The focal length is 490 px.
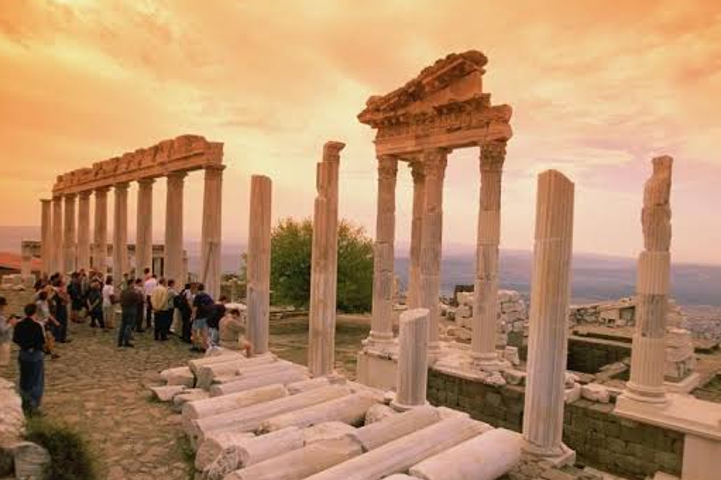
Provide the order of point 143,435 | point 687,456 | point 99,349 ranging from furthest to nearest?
1. point 99,349
2. point 687,456
3. point 143,435

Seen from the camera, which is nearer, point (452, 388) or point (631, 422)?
point (631, 422)

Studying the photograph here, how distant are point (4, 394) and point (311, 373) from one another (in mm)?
5940

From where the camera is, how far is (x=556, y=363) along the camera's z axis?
22.4 ft

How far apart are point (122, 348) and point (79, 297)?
385 cm

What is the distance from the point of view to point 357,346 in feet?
62.3

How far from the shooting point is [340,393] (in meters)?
8.08

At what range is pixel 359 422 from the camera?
7664 millimetres

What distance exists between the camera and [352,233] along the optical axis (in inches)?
899

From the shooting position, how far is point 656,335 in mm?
9698

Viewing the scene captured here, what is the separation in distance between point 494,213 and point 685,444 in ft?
20.6

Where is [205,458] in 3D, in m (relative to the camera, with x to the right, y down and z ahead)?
(-1.93, 2.71, 5.92)

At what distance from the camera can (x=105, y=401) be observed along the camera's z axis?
8.49 meters

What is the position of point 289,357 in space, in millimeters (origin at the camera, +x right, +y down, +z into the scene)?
(-2322, 3877, 15833)

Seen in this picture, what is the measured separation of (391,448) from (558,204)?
4.03m

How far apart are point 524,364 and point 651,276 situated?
5817mm

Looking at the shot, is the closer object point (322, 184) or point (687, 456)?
point (687, 456)

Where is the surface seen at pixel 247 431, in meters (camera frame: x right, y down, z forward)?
(-1.59, 2.69, 6.73)

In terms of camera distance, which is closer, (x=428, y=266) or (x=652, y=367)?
(x=652, y=367)

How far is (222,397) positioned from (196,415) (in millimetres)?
600

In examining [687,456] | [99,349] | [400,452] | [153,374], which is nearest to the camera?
[400,452]

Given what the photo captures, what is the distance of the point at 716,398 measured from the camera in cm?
1221

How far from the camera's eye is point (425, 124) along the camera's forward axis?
1380 cm
